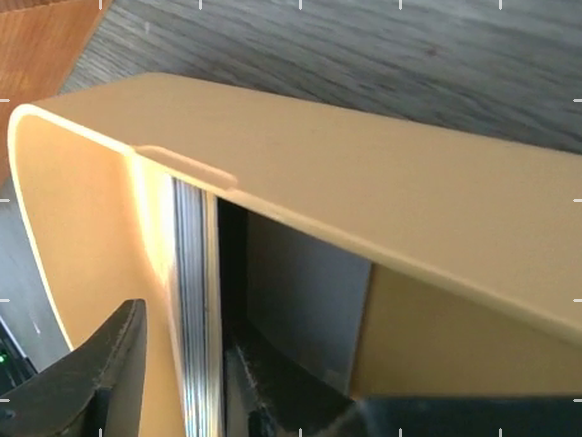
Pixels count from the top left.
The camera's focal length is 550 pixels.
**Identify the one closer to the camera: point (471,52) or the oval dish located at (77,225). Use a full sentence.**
Between point (471,52) and the oval dish located at (77,225), the lens is nearest to point (471,52).

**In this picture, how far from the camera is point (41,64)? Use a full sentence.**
Relative to the camera, point (41,64) sits at a depth of 175 mm.

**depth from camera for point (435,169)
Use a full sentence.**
Seen from the camera, point (435,169) lies at a depth of 81 mm.

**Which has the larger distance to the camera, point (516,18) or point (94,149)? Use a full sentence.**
Between point (516,18) and point (94,149), the greater distance from the camera belongs to point (94,149).

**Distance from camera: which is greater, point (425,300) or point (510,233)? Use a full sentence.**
In terms of distance to the camera, between point (425,300) and point (510,233) the larger belongs to point (425,300).

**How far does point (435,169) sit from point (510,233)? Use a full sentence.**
Taking depth into account, point (510,233) and point (435,169) are 18 mm apart.

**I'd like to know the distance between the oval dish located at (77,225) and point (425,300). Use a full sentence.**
The distance of the oval dish located at (77,225) from point (425,300) is about 105 mm.

